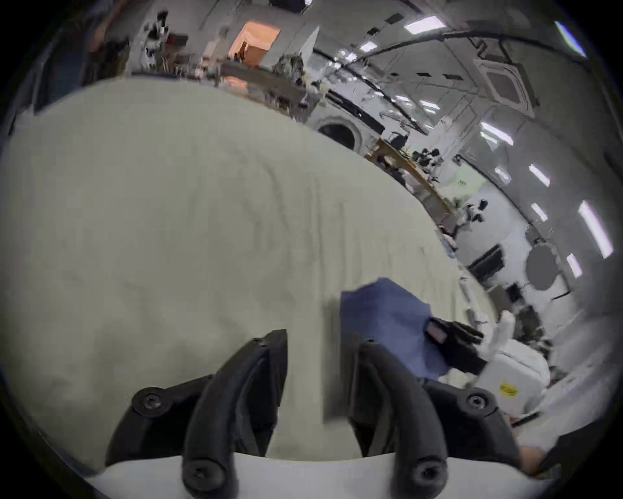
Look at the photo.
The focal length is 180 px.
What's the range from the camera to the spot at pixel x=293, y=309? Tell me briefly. About 0.175 m from the camera.
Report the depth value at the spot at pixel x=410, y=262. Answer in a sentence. The depth is 0.413 m.
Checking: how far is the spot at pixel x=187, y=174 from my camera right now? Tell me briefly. 0.191 m from the camera.
